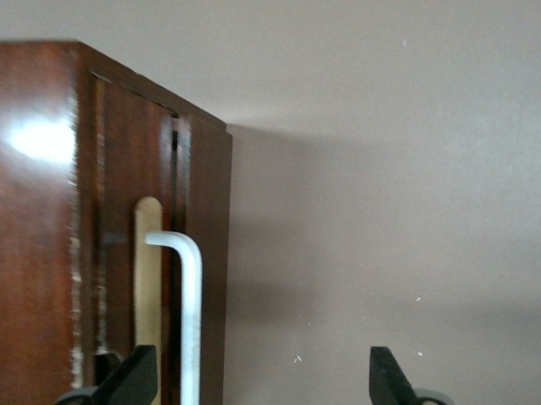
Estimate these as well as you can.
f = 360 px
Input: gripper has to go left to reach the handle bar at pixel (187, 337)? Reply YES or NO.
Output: YES
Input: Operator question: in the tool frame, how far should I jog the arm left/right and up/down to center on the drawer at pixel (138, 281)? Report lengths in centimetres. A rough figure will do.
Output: left: 8, then up: 3
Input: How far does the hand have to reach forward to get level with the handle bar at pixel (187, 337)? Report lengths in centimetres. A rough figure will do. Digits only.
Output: 6
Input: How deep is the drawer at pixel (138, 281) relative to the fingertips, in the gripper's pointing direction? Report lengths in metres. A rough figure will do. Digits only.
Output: 0.05
